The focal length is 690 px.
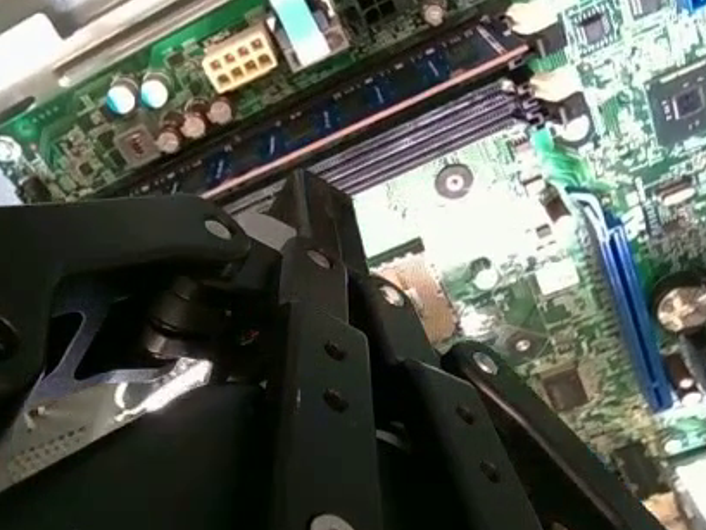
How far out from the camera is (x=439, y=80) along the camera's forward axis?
0.548 ft

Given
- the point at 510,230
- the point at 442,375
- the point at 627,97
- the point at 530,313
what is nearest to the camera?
the point at 442,375

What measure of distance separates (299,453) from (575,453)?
0.056 metres

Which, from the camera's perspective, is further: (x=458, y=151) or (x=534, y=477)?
(x=458, y=151)

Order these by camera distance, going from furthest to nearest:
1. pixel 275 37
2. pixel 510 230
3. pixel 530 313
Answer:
pixel 530 313 > pixel 510 230 > pixel 275 37

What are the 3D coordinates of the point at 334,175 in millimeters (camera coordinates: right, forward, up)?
(-6, 207, 27)

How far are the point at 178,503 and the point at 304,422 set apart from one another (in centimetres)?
1.6

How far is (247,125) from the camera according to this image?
195 mm

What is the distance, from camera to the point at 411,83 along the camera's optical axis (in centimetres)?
17.2

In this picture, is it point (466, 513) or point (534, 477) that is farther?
point (534, 477)

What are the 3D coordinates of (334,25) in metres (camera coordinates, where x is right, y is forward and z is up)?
(-0.005, 0.182, 0.065)

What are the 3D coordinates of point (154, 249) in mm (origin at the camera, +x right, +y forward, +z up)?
(-29, 97, 2)

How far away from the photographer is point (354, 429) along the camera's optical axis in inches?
3.14

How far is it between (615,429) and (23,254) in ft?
0.870

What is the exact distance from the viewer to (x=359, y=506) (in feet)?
0.227

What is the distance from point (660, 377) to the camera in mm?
261

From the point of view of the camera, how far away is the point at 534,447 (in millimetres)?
107

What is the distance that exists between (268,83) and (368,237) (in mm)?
62

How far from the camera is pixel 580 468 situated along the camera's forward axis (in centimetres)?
10.5

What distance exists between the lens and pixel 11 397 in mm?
64

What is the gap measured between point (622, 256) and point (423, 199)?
0.067 metres

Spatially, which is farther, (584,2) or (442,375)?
(584,2)

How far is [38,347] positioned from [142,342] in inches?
1.39
